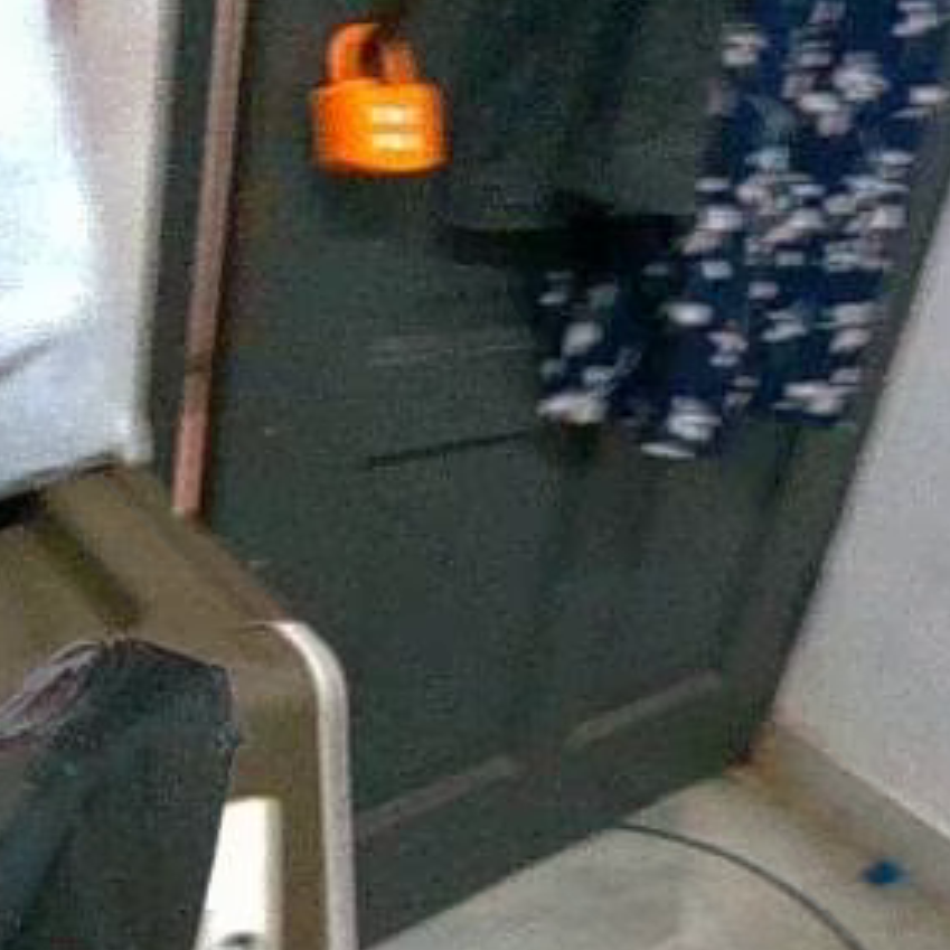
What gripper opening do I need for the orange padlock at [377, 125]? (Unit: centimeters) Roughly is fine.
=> 7 cm.
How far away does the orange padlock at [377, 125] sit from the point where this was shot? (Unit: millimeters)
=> 760 mm.
